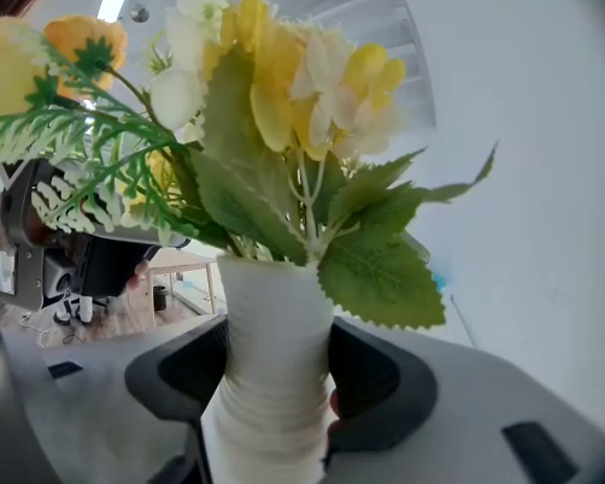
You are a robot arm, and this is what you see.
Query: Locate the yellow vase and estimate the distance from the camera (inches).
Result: not in this picture
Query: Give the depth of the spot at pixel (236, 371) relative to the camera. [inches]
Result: approx. 2.9 inches
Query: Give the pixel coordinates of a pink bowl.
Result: not in the image
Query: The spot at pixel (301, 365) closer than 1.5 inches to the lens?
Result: nope
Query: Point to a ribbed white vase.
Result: (276, 311)
